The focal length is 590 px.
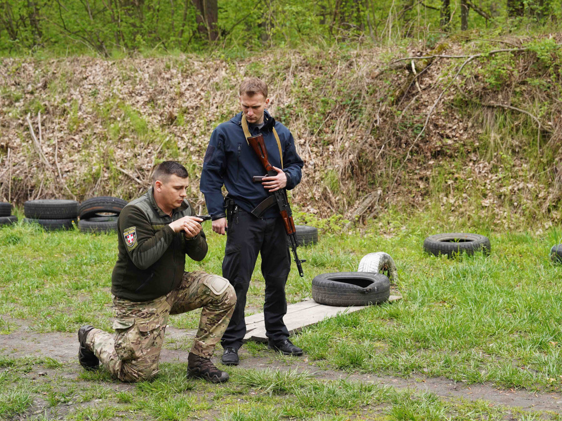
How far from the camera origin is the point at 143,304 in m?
4.25

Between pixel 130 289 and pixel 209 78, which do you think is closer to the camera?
pixel 130 289

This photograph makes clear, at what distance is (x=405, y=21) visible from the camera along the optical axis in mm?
14447

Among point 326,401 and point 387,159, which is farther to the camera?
point 387,159

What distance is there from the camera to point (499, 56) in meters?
11.5

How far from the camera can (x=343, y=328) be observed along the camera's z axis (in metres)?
5.49

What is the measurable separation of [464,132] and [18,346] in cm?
905

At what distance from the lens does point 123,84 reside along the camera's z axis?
15198mm

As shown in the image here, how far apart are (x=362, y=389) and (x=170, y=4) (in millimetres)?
18172

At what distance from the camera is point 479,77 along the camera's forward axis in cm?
1167

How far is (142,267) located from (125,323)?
0.48 meters

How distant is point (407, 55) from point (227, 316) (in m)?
9.57

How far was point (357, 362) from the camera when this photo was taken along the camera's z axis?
4572mm

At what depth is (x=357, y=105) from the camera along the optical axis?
12.3m

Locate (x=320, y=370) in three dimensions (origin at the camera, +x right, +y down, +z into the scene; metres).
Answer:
(0.30, 1.23, 4.53)

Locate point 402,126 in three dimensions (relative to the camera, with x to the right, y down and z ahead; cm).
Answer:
(245, -170, 1188)

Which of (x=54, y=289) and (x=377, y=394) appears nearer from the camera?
(x=377, y=394)

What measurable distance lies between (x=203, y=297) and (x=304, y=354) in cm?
107

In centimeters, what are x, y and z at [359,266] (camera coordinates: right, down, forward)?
(91, 65, 680)

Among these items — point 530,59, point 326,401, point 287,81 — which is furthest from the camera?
point 287,81

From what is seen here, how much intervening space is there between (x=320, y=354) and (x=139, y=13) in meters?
17.3

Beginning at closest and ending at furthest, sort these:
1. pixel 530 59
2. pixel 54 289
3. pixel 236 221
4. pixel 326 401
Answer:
pixel 326 401 → pixel 236 221 → pixel 54 289 → pixel 530 59

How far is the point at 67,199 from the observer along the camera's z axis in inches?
540
